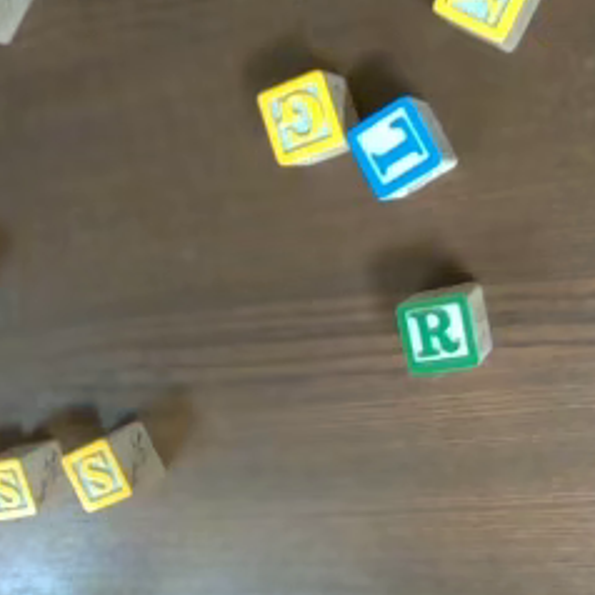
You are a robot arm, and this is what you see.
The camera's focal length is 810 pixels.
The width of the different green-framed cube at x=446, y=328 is 0.03 meters.
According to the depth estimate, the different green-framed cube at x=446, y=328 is 0.33 meters from the camera.
